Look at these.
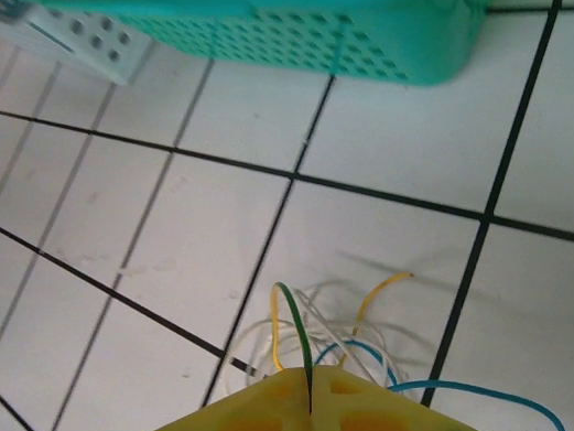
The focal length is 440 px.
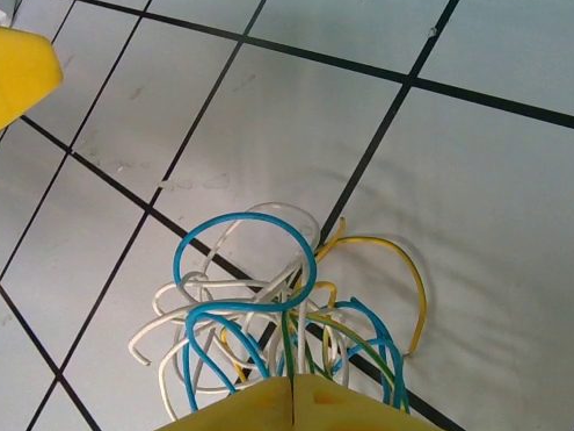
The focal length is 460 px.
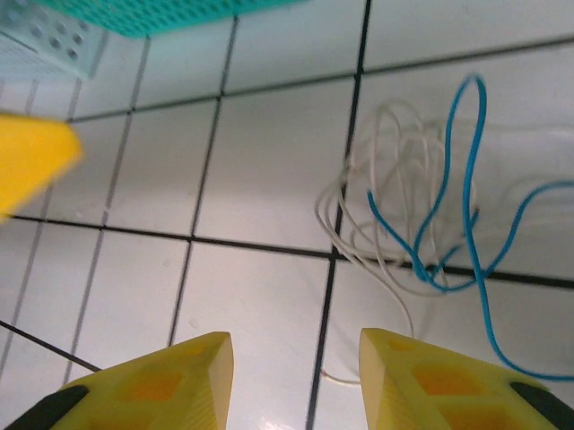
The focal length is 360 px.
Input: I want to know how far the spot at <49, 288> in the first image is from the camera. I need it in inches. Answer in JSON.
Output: {"estimate_in": 12.3}
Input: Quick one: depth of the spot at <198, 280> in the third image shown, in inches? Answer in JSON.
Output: {"estimate_in": 8.6}
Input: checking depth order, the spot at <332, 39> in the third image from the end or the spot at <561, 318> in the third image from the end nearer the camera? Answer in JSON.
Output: {"estimate": "spot at <561, 318> in the third image from the end"}
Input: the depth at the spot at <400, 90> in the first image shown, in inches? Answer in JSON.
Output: {"estimate_in": 8.6}
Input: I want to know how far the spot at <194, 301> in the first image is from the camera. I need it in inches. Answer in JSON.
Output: {"estimate_in": 9.5}
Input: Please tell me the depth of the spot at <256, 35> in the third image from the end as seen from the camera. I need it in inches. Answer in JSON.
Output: {"estimate_in": 8.0}
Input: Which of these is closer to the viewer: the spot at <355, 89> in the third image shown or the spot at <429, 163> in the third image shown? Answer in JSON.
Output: {"estimate": "spot at <429, 163> in the third image shown"}
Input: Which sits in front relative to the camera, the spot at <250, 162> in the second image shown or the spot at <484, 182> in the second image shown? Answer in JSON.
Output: {"estimate": "spot at <484, 182> in the second image shown"}
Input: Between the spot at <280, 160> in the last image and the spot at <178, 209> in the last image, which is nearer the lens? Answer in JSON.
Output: {"estimate": "spot at <280, 160> in the last image"}
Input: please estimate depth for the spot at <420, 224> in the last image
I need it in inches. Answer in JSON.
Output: {"estimate_in": 6.3}
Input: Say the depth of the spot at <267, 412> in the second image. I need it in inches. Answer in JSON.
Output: {"estimate_in": 2.9}
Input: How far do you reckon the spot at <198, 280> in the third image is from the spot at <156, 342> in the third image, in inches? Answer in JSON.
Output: {"estimate_in": 2.0}
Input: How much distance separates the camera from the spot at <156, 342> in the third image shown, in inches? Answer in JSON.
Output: {"estimate_in": 8.8}
